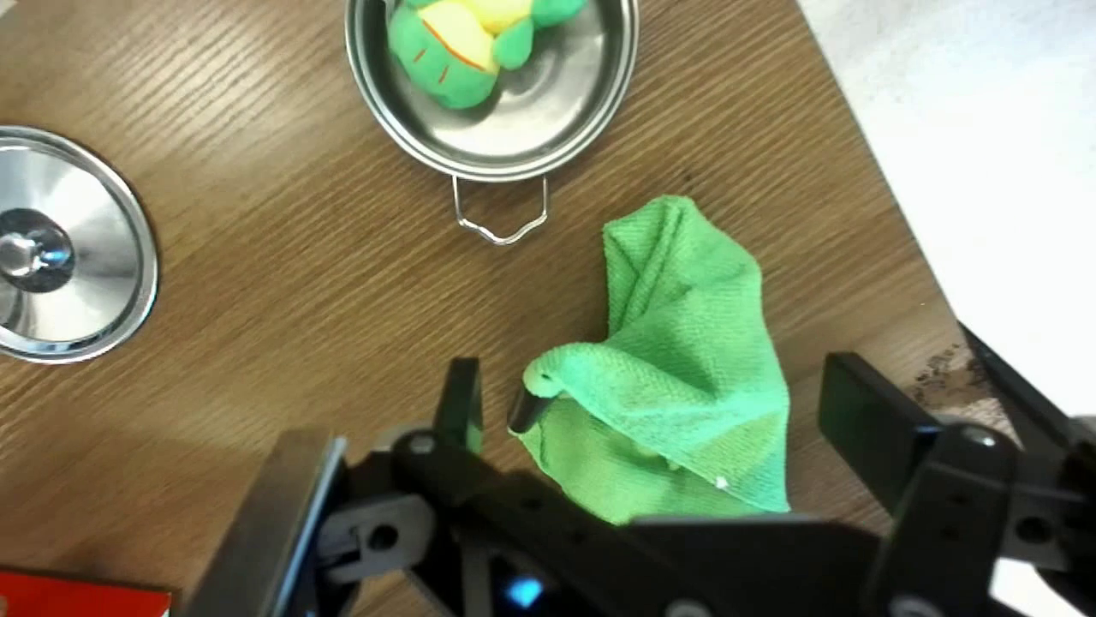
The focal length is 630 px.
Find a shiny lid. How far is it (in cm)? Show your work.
Location: (94, 248)
Edges: (80, 146), (80, 361)
Apparent size = 361 - 146 = 215 px
True size ≈ 9.0 cm
Depth = focal length × true size / apparent size = 630 × 9.0 / 215 = 26.4 cm
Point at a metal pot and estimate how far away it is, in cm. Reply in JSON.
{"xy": [539, 112], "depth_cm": 24.8}
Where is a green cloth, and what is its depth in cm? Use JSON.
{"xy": [685, 368], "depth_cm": 21.2}
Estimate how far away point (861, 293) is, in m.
0.28
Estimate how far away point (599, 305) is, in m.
0.27
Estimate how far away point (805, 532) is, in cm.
9.4
